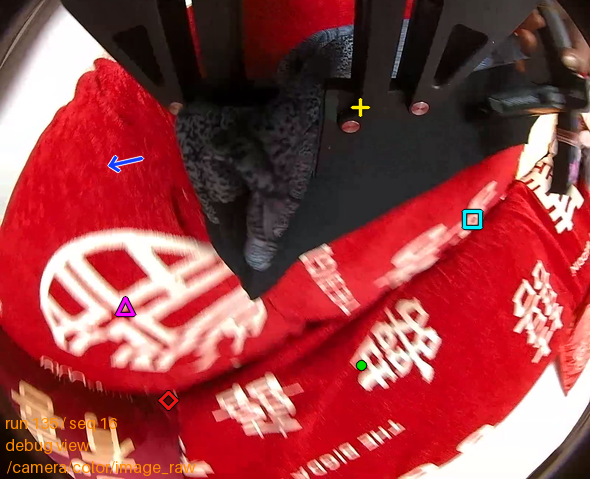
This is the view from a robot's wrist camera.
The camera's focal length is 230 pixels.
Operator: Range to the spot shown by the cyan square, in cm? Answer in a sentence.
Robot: It's roughly 42.2 centimeters from the lens.
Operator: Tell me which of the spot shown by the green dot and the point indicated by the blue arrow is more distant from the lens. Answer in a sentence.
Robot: It would be the spot shown by the green dot.
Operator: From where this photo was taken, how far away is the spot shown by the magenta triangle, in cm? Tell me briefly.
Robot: Somewhere near 16.9 centimeters.
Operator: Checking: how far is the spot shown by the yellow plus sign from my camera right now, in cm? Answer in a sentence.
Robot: The depth is 7.2 centimeters.
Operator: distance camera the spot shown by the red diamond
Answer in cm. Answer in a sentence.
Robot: It's about 36.8 centimeters away.
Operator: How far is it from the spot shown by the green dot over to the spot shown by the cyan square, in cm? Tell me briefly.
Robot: Around 40.2 centimeters, point to point.
